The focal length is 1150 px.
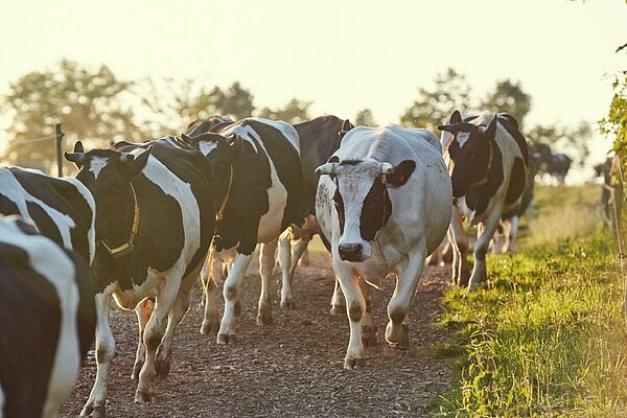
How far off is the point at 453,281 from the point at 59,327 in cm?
1179

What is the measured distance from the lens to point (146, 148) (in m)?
9.75

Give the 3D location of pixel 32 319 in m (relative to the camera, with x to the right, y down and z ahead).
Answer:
(-1.10, 0.43, 4.52)

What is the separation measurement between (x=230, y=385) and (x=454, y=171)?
20.2 ft

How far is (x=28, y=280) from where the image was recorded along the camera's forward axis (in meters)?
4.57

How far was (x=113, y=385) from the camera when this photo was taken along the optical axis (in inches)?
384

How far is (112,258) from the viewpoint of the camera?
879 cm

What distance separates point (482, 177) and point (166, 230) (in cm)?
667

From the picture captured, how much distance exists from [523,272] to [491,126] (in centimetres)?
196

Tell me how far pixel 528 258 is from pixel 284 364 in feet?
22.4

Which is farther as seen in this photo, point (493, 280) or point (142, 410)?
point (493, 280)

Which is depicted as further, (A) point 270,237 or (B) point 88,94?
(B) point 88,94

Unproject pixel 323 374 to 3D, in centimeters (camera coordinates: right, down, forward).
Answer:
(9, 144, 999)

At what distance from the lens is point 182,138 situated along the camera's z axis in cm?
1176

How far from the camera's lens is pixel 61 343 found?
471cm

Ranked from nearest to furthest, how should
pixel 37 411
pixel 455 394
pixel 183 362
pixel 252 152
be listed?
pixel 37 411, pixel 455 394, pixel 183 362, pixel 252 152

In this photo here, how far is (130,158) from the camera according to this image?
344 inches

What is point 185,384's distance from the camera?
980 cm

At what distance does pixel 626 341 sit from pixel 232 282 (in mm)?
4905

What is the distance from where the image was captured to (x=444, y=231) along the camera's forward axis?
39.1 feet

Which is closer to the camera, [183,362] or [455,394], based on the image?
[455,394]

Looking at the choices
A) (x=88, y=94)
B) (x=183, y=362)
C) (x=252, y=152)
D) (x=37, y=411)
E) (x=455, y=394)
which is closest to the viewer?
(x=37, y=411)

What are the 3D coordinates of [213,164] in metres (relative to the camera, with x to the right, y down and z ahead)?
(-1.03, -0.46, 11.82)
